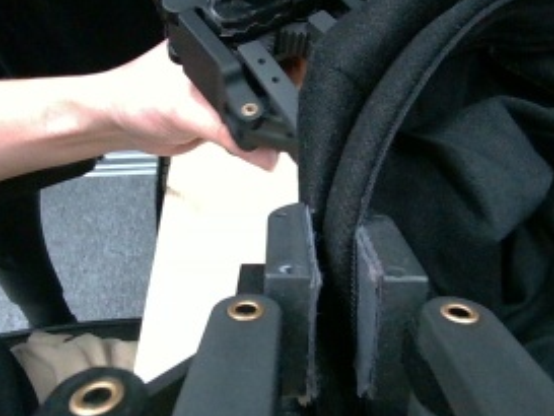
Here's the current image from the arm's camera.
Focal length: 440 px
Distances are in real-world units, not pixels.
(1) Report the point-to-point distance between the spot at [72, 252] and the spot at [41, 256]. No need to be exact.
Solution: approximately 0.69 meters
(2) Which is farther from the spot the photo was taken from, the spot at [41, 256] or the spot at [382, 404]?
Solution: the spot at [41, 256]
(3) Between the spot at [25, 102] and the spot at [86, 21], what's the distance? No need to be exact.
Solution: approximately 0.80 meters
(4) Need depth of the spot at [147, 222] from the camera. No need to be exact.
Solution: approximately 1.16 meters
